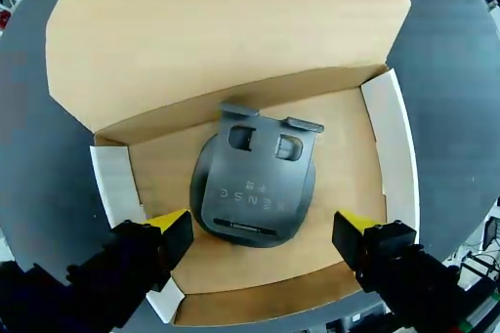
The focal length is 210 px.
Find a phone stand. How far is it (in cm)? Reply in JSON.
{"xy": [254, 193], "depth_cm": 11.5}
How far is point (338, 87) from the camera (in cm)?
13.1
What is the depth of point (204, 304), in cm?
12.1
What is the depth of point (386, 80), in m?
0.11
